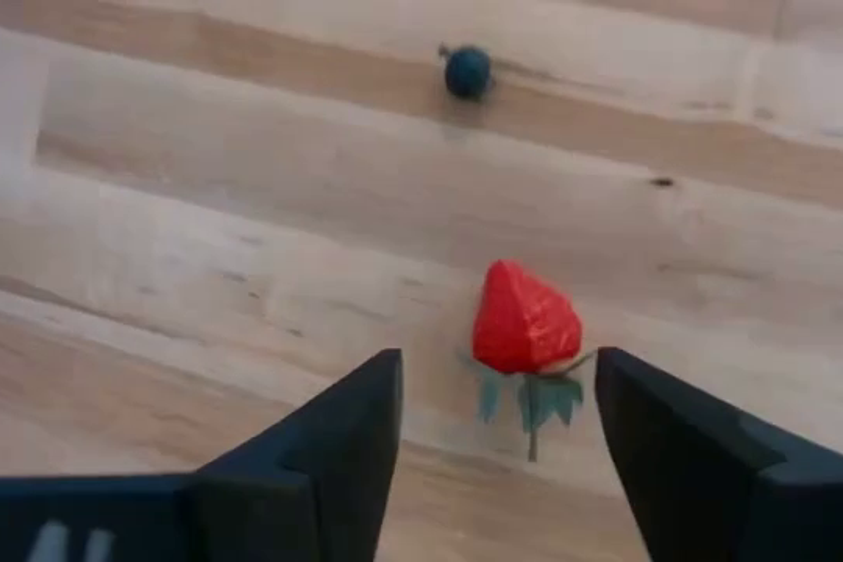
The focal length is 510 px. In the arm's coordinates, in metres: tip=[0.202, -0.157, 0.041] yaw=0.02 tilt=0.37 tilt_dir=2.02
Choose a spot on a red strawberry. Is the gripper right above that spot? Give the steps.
Red strawberry: pixel (526, 319)
Going straight down, the gripper lands at: (513, 350)
Error right in the image ≈ 0.003 m
Error up in the image ≈ 0.009 m
Image right, in the arm's axes = (cos(yaw), sin(yaw)) = (cos(0.02), sin(0.02)) = (1.000, 0.020)
Image up, in the arm's axes = (-sin(yaw), cos(yaw)) = (-0.020, 1.000)
Move = error right × image right + error up × image up = 0.003 × (1.000, 0.020) + 0.009 × (-0.020, 1.000) = (0.003, 0.009) m
New position = tip + move = (0.202, -0.157) + (0.003, 0.009) = (0.205, -0.148) m
Distance to move = √(0.003² + 0.009²) = 0.009 m
Lined up (within 0.02 m)? 0.009 < 0.02, so yes
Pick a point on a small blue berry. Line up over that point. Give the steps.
Small blue berry: pixel (467, 71)
Going straight down, the gripper lands at: (513, 350)
Error right in the image ≈ -0.015 m
Error up in the image ≈ 0.081 m
Image right, in the arm's axes = (cos(yaw), sin(yaw)) = (cos(0.02), sin(0.02)) = (1.000, 0.020)
Image up, in the arm's axes = (-sin(yaw), cos(yaw)) = (-0.020, 1.000)
Move = error right × image right + error up × image up = -0.015 × (1.000, 0.020) + 0.081 × (-0.020, 1.000) = (-0.017, 0.081) m
New position = tip + move = (0.202, -0.157) + (-0.017, 0.081) = (0.185, -0.076) m
Distance to move = √((-0.017)² + 0.081²) = 0.083 m
Already lined up (within 0.02 m)? 0.083 ≥ 0.02, so no
